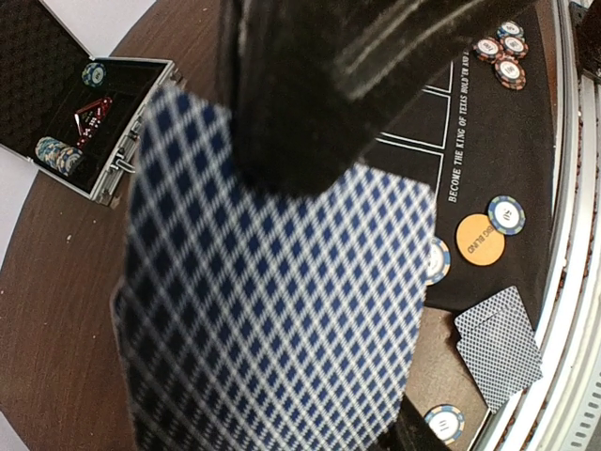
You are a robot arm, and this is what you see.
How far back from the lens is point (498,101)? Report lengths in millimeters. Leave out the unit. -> 292
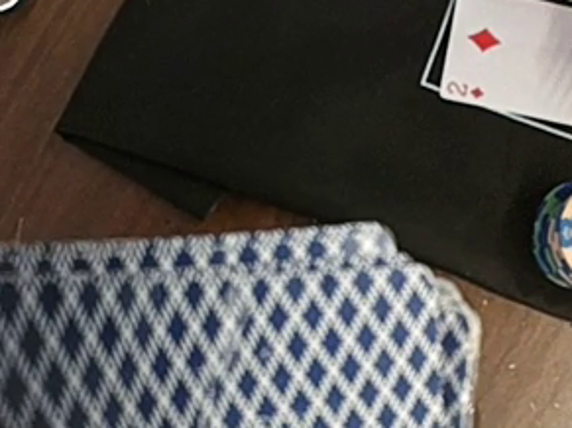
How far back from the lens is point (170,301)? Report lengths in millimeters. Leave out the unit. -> 60
